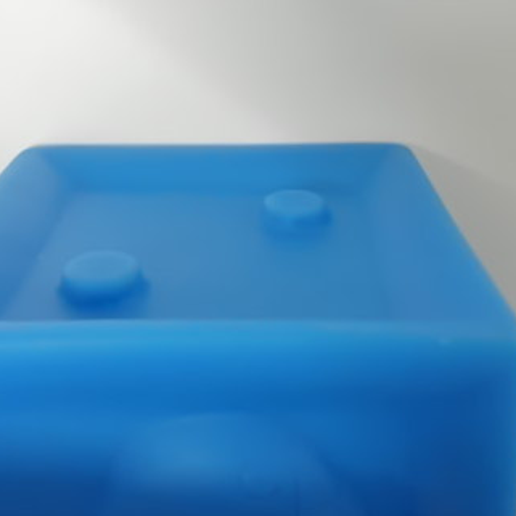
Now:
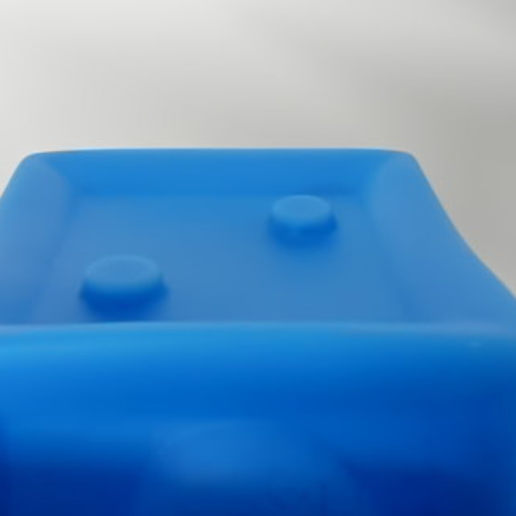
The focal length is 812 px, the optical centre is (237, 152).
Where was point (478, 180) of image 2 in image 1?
out of view
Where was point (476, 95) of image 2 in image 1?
out of view
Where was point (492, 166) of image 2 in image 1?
out of view
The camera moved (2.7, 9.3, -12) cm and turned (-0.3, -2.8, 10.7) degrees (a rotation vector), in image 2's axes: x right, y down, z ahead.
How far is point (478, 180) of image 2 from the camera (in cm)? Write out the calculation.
In image 1: out of view, so can't triangulate
Depth ≈ 26.3 cm
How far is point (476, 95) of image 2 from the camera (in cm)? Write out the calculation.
In image 1: out of view, so can't triangulate
Depth ≈ 25.5 cm
